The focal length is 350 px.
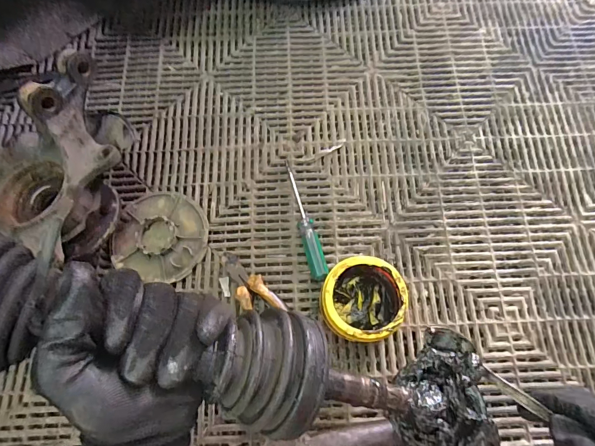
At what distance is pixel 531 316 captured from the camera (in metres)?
0.48

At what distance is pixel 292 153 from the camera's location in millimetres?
551

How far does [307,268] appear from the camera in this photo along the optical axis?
0.50 metres

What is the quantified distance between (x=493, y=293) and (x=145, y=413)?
0.46 metres

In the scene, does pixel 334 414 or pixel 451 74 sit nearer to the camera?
pixel 334 414

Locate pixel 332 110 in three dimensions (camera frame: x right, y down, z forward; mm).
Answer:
(57, -183, 571)

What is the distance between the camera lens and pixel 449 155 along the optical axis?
0.55 m

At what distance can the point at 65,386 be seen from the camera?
188 mm

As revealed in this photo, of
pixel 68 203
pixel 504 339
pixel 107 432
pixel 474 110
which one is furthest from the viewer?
pixel 474 110

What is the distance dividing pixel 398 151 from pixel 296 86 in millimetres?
199

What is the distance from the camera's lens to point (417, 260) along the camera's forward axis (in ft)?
1.67

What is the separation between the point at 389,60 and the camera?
0.60m

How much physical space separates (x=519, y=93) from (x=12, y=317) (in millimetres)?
693

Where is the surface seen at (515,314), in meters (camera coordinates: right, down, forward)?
(0.298, 0.125, 0.477)

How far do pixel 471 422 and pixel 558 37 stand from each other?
652 mm

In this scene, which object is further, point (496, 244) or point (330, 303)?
point (496, 244)

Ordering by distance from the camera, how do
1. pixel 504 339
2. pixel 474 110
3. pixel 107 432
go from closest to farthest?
pixel 107 432 → pixel 504 339 → pixel 474 110

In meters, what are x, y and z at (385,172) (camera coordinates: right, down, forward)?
(0.136, -0.078, 0.543)

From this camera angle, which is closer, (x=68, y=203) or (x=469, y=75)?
(x=68, y=203)

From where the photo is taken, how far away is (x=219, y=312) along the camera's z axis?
0.24 metres

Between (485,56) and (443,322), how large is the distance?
452 mm

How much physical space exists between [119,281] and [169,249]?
29.1 cm

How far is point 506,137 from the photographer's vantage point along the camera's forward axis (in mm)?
554
